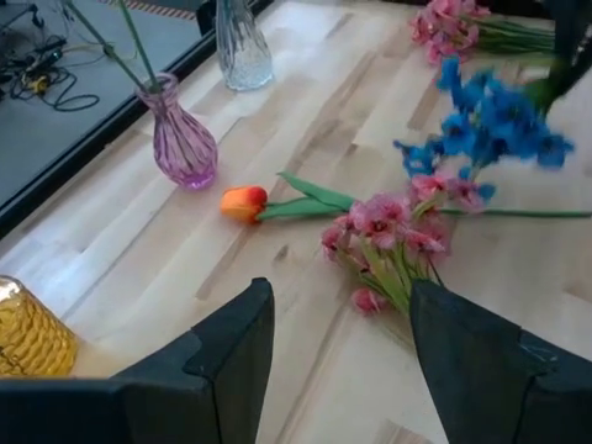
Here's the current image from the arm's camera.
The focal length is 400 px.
Input: I'd like to know which is nearer the camera: the pink spray at x=384, y=241 or pixel x=502, y=202. Answer in a sentence.
Output: I'd say the pink spray at x=384, y=241.
Input: Distance of pixel x=52, y=89 relative to pixel x=434, y=65 (centimetres)? Answer in a sentence.
Output: I'd say 249.3cm.
Input: From where this photo was taken, how far away is the orange bud at x=244, y=202 (centimetres)? Answer in a sentence.
Output: It's 36.6cm away.
Input: Calculate the distance from the orange bud at x=244, y=202 to the pink spray at x=384, y=241. (in centimetres) Tell me briefly.
Output: Looks like 14.2cm.
Input: How far is pixel x=434, y=65 from me, looking through this camera (centimetres)? Answer in a sentence.
Output: Its depth is about 49.9cm.
Input: In this picture, how far from the camera is pixel x=481, y=247 (centimetres)? Tell me briefly.
Output: Somewhere near 32.7cm.
Input: How far does pixel x=331, y=371 lie from the point of view of this shot (centimetres)? Answer in a sentence.
Output: That's 28.2cm.
